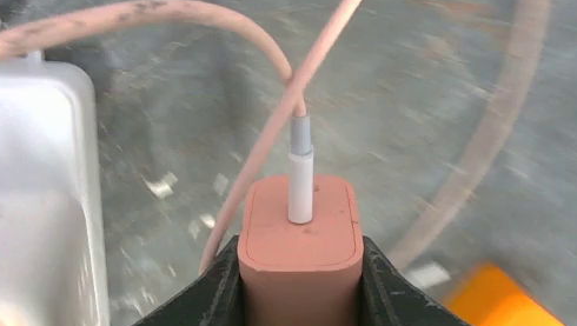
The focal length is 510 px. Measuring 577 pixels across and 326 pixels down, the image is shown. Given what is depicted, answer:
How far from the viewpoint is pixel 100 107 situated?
185mm

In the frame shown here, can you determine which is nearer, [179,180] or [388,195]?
[179,180]

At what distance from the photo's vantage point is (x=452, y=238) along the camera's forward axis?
24.0cm

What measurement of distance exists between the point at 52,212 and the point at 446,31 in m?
0.157

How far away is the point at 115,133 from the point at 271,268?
0.107 meters

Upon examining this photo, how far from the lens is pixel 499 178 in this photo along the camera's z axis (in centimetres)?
23.3

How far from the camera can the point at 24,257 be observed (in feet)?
0.399

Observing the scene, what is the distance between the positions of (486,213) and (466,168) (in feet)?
0.093

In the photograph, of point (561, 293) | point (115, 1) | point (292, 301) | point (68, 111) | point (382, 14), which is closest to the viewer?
point (292, 301)

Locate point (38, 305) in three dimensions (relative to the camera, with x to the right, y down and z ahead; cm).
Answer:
(-5.5, 3.2, 11.4)

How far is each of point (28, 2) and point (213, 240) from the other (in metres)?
0.108

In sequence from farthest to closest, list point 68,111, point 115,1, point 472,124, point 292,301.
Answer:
1. point 472,124
2. point 115,1
3. point 68,111
4. point 292,301

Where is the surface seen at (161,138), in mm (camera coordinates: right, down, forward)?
(-47, -9, 194)

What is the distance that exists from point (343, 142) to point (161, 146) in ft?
0.236

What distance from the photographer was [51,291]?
0.118 metres

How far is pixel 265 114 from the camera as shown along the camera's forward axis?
0.199m

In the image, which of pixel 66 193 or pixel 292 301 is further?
pixel 66 193

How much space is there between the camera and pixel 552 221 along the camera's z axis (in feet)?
0.819

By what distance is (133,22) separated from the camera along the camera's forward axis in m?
0.173

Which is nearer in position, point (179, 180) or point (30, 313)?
point (30, 313)

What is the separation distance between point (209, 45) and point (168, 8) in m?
0.019

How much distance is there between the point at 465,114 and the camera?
0.714ft

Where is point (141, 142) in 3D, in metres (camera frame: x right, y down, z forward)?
(-0.054, -0.007, 0.193)
